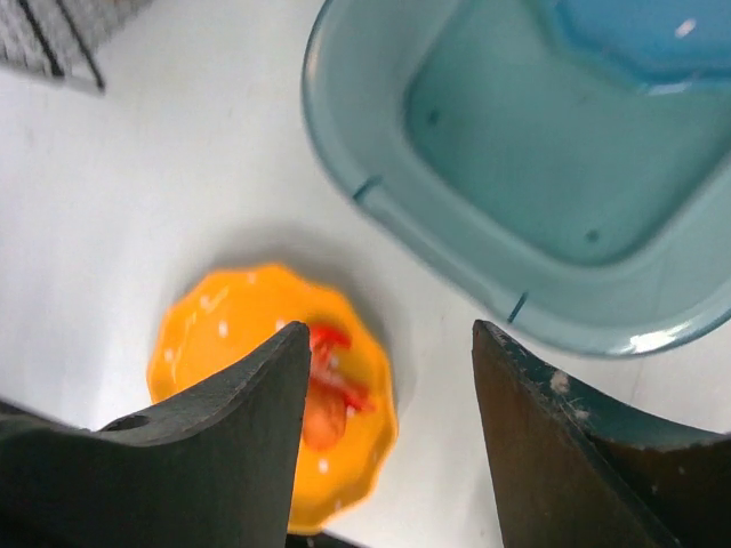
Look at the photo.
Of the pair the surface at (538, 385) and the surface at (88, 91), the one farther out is the surface at (88, 91).
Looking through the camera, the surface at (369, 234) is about 34.4cm away.
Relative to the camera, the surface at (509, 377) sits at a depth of 9.8cm.
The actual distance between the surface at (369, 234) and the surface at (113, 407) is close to 27.1cm.
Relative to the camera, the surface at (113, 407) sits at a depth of 42.6cm.
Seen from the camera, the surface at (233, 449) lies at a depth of 7.7cm.
